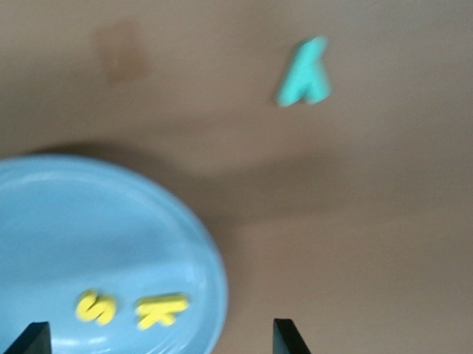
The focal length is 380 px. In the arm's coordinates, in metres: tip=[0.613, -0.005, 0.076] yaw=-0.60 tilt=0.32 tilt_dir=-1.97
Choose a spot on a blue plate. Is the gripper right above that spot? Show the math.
Blue plate: at (0, 253)
Spot straight below the gripper: (162, 239)
Offset right in the image ≈ -0.100 m
Offset up in the image ≈ -0.005 m
Image right, in the arm's axes = (cos(yaw), sin(yaw)) = (cos(-0.60), sin(-0.60)) = (0.825, -0.565)
Image up, in the arm's axes = (-sin(yaw), cos(yaw)) = (0.565, 0.825)
Move = offset right × image right + offset up × image up = -0.100 × (0.825, -0.565) + (-0.005) × (0.565, 0.825) = (-0.085, 0.052) m
New position = tip + move = (0.613, -0.005) + (-0.085, 0.052) = (0.528, 0.047) m
Length of the move = √((-0.085)² + 0.052²) = 0.100 m
Lined up (within 0.02 m)? 0.100 ≥ 0.02, so no
